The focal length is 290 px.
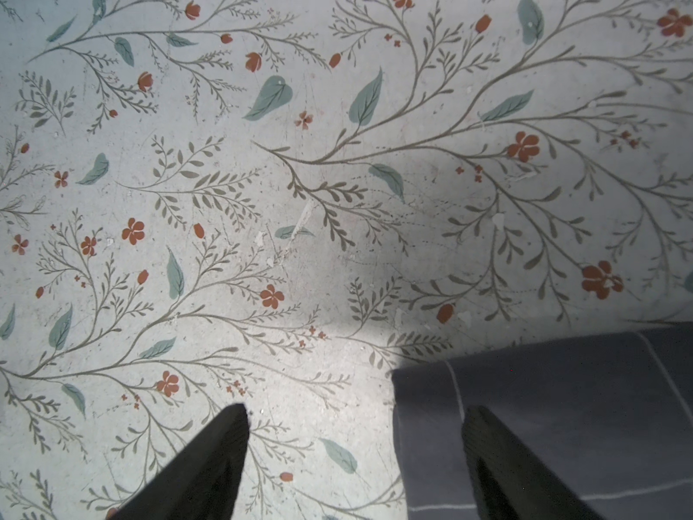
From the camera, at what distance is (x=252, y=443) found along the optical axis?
18.4cm

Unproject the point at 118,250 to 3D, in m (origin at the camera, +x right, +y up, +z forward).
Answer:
(-0.154, 0.006, 0.206)

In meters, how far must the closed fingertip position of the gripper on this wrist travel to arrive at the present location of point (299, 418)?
0.097

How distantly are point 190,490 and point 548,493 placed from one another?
0.077 metres

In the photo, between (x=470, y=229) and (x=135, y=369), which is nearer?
(x=470, y=229)

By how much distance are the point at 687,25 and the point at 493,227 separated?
0.443ft

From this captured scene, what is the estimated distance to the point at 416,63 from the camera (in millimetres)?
167

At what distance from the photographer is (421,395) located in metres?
0.135

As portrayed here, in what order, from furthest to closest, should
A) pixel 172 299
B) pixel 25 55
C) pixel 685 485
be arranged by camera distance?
pixel 25 55 > pixel 172 299 > pixel 685 485

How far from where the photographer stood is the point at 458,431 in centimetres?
13.0

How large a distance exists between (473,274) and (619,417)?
83 millimetres

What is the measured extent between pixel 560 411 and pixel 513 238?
0.260ft

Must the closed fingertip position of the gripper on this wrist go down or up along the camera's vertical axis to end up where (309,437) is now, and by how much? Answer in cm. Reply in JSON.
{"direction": "down", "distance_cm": 4.9}

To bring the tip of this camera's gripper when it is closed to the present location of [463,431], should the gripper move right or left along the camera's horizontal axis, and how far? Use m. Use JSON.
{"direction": "right", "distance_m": 0.035}

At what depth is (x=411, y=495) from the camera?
13.6 centimetres

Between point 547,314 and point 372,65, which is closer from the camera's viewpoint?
point 547,314

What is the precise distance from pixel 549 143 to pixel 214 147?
0.200m

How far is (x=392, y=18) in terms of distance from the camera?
17.1cm

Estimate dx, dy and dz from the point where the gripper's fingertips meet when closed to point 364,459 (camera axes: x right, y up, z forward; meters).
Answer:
(0.006, -0.058, 0.074)

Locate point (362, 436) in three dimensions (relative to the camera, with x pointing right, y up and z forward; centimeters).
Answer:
(1.0, -9.5, 17.0)

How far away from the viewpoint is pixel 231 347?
0.187 m

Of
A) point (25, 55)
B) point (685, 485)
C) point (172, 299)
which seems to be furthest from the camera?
point (25, 55)

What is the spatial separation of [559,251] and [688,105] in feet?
0.303

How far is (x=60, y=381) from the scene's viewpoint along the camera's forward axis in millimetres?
213

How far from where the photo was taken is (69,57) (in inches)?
8.64

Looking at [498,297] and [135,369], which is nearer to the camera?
[498,297]

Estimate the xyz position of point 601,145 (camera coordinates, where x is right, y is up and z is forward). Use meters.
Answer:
(0.136, 0.057, 0.147)
